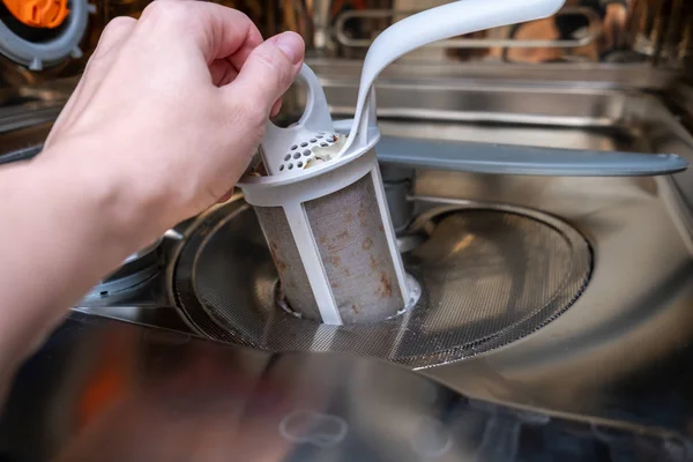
Does the white plastic filter handle seen at x=299, y=128 lie farther from the camera than the circular mesh screen seen at x=451, y=270? Return JSON.
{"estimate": false}
Does the surface at x=364, y=317 lie farther from the camera than the surface at x=366, y=378? Return JSON.
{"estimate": true}
Does the surface at x=553, y=380 lie farther from the camera than the surface at x=386, y=250? Return JSON.
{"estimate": false}
Would you say the dishwasher filter seen at x=327, y=221 sits under 1100 mm away from the camera? Return JSON.
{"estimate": true}
Distance, the circular mesh screen seen at x=451, y=270 to the white plastic filter handle seen at x=299, y=128 (millimeters)? Return JSON.
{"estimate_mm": 162}
